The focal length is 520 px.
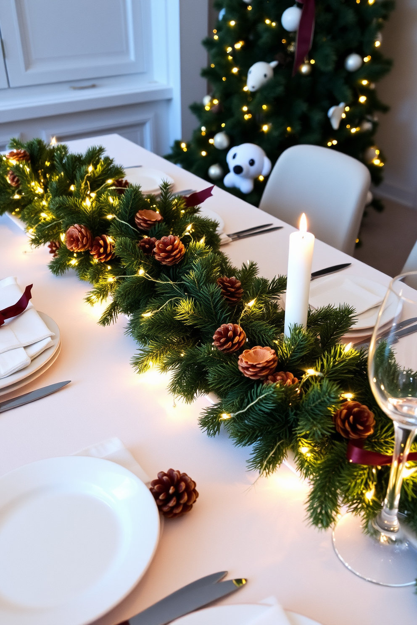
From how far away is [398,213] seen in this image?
3254 millimetres

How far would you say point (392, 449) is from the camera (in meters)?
0.56

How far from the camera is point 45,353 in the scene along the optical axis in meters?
0.81

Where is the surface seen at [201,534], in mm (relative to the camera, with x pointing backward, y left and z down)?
(-567, 8, 243)

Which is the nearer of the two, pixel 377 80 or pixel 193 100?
pixel 377 80

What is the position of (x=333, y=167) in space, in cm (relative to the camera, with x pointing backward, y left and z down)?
(-147, -36, -41)

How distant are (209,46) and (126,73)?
0.58m

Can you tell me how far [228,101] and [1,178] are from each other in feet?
5.48

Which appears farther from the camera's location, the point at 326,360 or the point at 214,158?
the point at 214,158

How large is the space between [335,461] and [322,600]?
0.13 meters

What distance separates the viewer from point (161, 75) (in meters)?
2.95

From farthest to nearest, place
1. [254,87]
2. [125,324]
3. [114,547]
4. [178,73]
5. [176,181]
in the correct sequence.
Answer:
[178,73]
[254,87]
[176,181]
[125,324]
[114,547]

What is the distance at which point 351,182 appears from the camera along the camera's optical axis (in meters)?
1.41

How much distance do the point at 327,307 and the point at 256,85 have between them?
1.92 metres

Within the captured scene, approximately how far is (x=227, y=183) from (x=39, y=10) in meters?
1.22

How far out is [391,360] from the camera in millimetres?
482

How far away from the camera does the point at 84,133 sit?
9.28ft

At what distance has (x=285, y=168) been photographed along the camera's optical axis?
160cm

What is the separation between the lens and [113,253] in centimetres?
93

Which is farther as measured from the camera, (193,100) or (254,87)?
(193,100)

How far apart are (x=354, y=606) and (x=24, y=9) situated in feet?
9.17

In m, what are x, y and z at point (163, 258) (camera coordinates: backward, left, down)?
(-0.82, 0.07, -0.09)

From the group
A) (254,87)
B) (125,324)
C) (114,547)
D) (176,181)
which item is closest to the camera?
(114,547)
